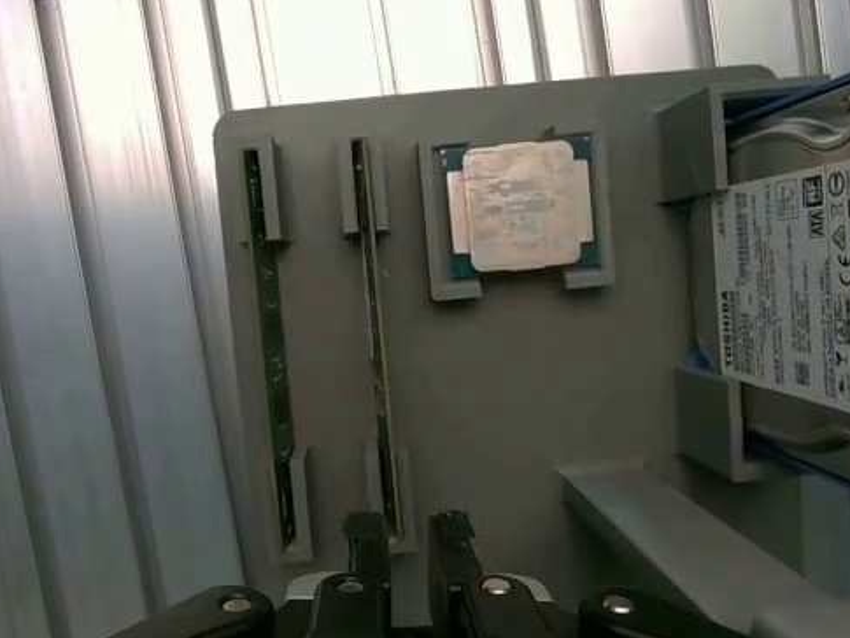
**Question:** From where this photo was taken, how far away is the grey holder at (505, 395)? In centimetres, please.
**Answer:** ~25.5 cm

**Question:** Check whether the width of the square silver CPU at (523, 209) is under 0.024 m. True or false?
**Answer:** false

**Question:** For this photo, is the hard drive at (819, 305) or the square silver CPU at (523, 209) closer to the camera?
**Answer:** the hard drive

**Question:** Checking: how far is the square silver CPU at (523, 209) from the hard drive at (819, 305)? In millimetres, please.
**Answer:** ~93 mm

